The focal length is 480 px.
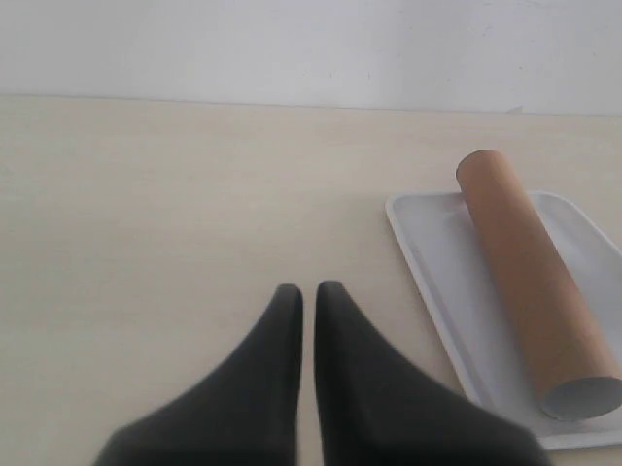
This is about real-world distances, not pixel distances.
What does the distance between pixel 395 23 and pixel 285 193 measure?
0.291 meters

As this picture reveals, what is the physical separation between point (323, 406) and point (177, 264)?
304 millimetres

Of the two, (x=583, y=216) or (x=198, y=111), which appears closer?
(x=583, y=216)

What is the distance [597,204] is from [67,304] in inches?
20.05

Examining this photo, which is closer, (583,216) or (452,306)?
(452,306)

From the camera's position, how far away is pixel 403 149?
0.585m

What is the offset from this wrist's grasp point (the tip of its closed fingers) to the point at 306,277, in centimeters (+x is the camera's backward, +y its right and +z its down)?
(-26.5, -0.4, 2.1)

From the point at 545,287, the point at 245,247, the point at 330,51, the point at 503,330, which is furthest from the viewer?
the point at 330,51

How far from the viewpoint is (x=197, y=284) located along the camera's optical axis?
1.212 ft

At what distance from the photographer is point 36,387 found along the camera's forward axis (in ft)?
0.949

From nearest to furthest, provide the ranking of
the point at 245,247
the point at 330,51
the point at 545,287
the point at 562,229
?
the point at 545,287
the point at 245,247
the point at 562,229
the point at 330,51

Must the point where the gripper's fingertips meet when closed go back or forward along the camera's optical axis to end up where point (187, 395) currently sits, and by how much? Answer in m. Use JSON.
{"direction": "back", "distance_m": 0.052}

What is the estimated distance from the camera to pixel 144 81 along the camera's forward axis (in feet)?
2.093

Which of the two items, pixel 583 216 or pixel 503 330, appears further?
pixel 583 216

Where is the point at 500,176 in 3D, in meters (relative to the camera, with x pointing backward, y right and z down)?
(-0.428, 0.170, -0.031)

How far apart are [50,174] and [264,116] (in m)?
0.270

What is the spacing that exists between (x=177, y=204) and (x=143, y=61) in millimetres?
266

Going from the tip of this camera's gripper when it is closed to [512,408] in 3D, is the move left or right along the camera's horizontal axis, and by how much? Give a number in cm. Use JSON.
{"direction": "right", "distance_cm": 12.5}

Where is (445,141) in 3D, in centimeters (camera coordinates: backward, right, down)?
(-61.4, 17.5, -9.0)

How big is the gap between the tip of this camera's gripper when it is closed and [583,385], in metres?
0.235

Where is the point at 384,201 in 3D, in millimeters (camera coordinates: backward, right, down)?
(-485, 76, -10)

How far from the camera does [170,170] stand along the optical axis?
1.664 ft

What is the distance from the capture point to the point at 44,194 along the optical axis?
1.485 feet

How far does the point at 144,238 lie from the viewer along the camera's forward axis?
41.1 centimetres

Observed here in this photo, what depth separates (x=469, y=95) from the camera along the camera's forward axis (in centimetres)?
68.6

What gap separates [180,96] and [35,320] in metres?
0.399

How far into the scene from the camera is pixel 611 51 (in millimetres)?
661
